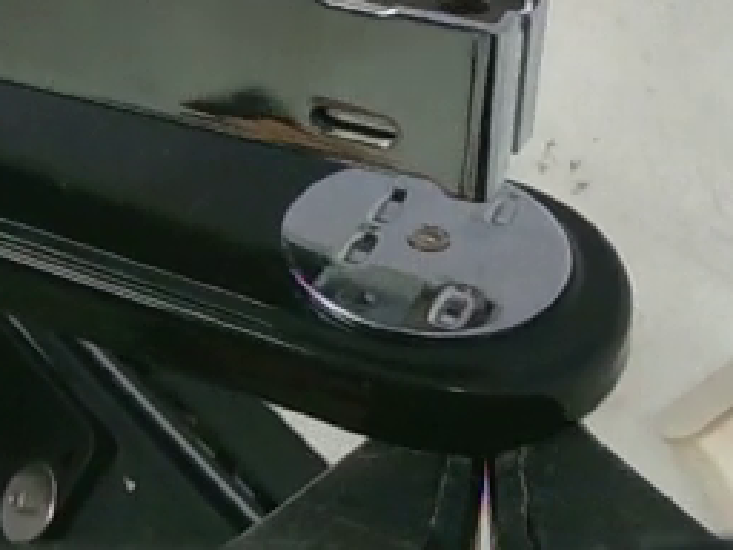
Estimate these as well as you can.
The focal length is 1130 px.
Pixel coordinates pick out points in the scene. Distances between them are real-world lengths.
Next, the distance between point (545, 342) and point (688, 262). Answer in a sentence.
I'd say 206 mm.
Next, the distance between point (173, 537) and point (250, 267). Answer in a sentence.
I'd say 297 mm.
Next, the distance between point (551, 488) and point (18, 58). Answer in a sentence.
I'd say 63 mm.
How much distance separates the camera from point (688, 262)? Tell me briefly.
About 299 mm from the camera.
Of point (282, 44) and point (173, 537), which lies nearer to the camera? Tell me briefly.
Point (282, 44), by the look of it.
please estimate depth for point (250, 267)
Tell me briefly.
About 111 mm.
